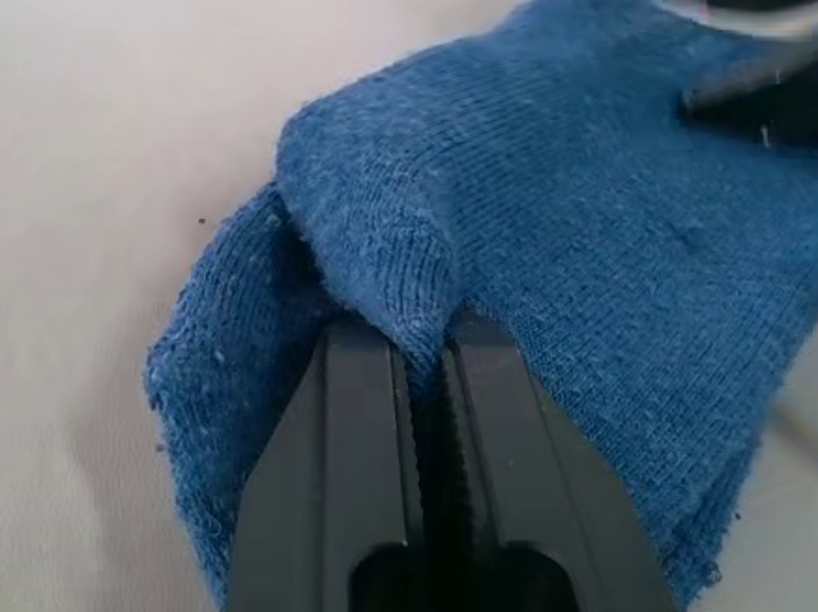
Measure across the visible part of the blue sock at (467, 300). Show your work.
Real span: about 7.9 cm
Opposite edges: (278, 178), (742, 479)
Span in the image = sqrt((742 - 278)^2 + (479 - 178)^2) = 553 px
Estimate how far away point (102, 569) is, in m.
0.089
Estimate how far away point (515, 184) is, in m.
0.122
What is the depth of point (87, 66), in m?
0.148
